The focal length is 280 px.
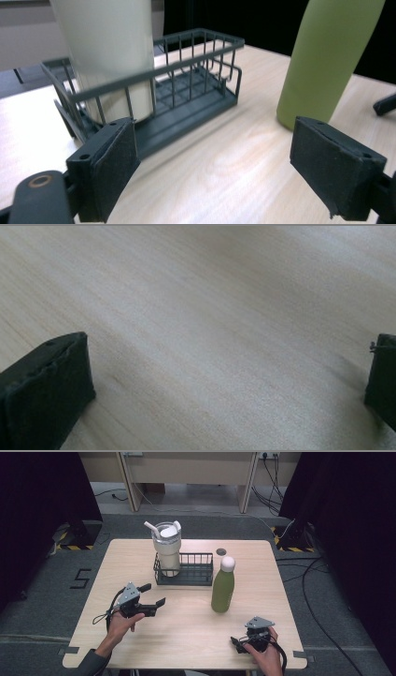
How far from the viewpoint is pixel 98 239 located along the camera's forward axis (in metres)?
0.13

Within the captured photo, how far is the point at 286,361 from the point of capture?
0.339 ft

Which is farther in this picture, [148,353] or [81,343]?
[148,353]

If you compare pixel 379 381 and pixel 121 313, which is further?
pixel 121 313

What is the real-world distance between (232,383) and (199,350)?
0.02 m

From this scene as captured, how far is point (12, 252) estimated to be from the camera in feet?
0.41

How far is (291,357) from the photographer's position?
0.341 feet

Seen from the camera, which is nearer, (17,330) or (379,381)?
(379,381)

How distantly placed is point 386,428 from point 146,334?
89 millimetres

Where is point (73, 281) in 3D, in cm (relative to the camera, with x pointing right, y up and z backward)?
(-5.2, 2.4, -11.8)

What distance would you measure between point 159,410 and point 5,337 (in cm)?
6.6

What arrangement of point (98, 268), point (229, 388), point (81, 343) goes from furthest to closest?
point (98, 268) > point (229, 388) > point (81, 343)

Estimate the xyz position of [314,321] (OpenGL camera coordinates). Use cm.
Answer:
(4.5, 0.6, -10.9)

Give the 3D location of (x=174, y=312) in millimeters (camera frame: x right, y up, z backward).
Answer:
(-9, 10, -112)

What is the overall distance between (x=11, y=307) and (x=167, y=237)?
7.1 cm

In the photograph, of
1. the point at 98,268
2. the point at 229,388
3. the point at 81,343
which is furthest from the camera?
the point at 98,268

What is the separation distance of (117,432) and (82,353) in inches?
1.26

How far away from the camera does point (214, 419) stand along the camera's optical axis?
0.10 metres

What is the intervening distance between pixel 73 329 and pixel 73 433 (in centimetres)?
3.9

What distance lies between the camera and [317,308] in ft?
0.36

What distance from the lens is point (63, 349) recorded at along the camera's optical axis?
72mm

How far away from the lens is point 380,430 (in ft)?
0.31

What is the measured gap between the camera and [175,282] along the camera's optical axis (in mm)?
117
